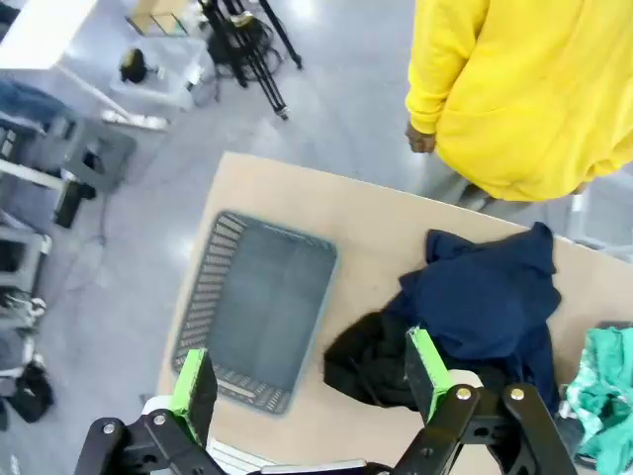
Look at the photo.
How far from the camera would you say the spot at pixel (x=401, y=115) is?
157.2cm, roughly.
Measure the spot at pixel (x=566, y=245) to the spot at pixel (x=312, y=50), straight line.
roughly 155.4cm
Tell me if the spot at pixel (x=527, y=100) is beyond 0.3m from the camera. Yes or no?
Yes
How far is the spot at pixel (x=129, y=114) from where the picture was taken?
About 171.3cm.
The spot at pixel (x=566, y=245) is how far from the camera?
Estimated at 60.8cm.
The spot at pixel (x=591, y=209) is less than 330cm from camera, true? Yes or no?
Yes
